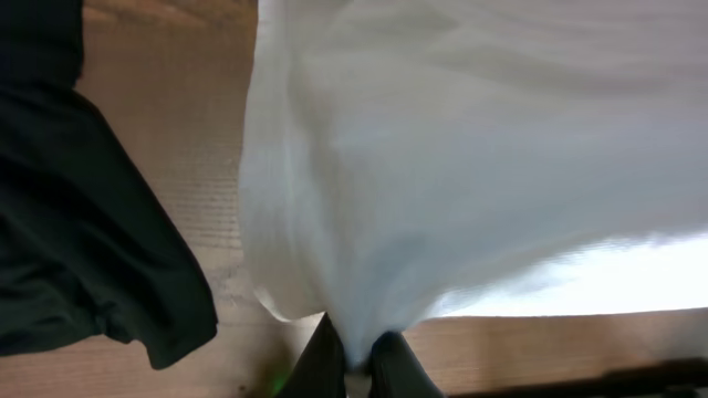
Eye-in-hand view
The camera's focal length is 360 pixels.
**How far is the point at (59, 323) from me, looking through this camera (millimeters)? Answer in a sentence.**
It's about 301 mm away.

**Can you measure the point at (206, 188) to the point at (79, 322) (millimeters)? Answer in a sentence.**
They're about 152 mm apart.

**Could you estimate how far the point at (79, 322) is from the camera (millimeters)? Answer in a sentence.**
The point at (79, 322) sits about 292 mm away.

**Distance of the point at (138, 323) from the lens (millimeters)? Tell me briefly.**
About 288 mm from the camera.

**Along the viewing direction, how far away is the point at (168, 352) (millimeters)? Tell me briefly.**
Estimated at 301 mm.

**How far is the point at (206, 188) from where the picture was taken (millimeters)? Tell me briefly.**
Roughly 293 mm from the viewpoint.

**How do the point at (678, 357) and the point at (306, 372) compare, which is closer to the camera? Tell me briefly.**
The point at (306, 372), by the look of it.

**What's the distance between the point at (168, 352) and the point at (678, 357) (millimeters)? Tell me briefly.**
About 608 mm apart.

